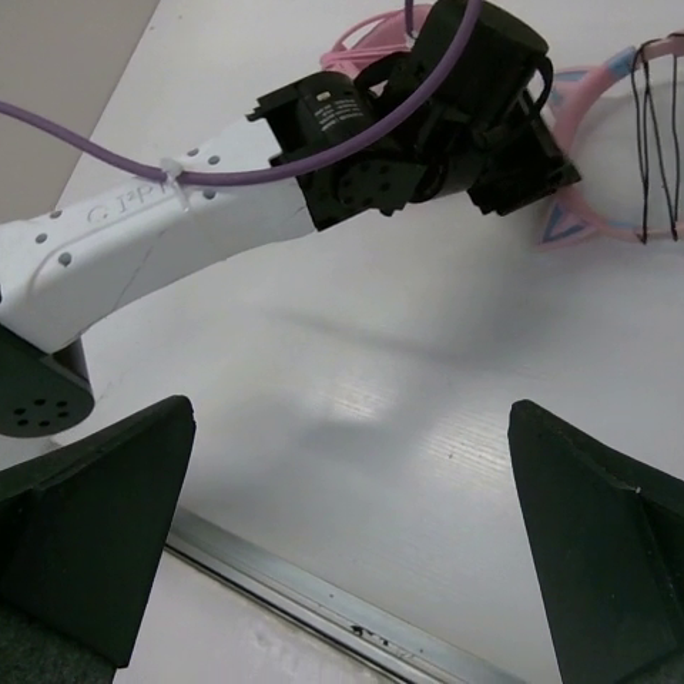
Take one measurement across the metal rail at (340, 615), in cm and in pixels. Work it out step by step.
True size ≈ 4.2 cm
Endpoints: (328, 641), (351, 595)
Apparent size = √((351 − 328)² + (641 − 595)²) = 51 px
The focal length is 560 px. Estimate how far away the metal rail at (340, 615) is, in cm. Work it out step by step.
Distance = focal length × true size / apparent size = 560 × 4.2 / 51 = 46.1 cm
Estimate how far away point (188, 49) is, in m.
0.826
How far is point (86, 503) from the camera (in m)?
0.094
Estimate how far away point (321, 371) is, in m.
0.553
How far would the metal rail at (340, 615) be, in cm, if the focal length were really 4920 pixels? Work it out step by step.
Distance = focal length × true size / apparent size = 4920 × 4.2 / 51 = 405.2 cm
